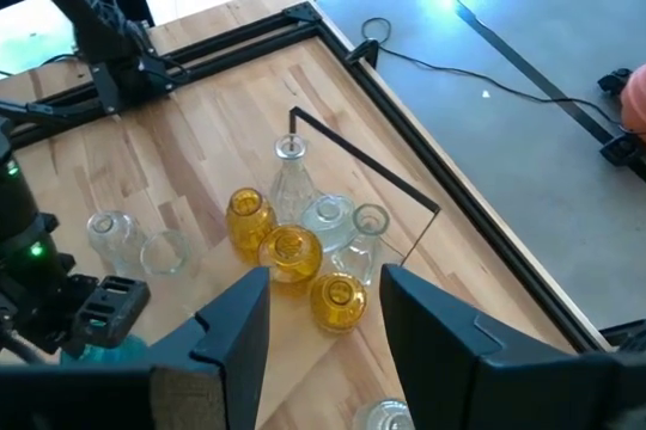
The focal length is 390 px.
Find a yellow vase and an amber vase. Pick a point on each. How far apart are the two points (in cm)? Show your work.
Yellow vase: at (251, 221), depth ≈ 43.2 cm
Amber vase: at (291, 246), depth ≈ 41.9 cm
Difference in the image plane ≈ 5.1 cm
Depth difference = 43.2 − 41.9 = 1.3 cm
Distance = √(difference in the image plane² + depth difference²) = √(5.1² + 1.3²) = 5.3 cm
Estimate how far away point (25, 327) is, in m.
0.29
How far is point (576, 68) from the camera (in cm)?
188.6
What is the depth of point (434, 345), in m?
0.07
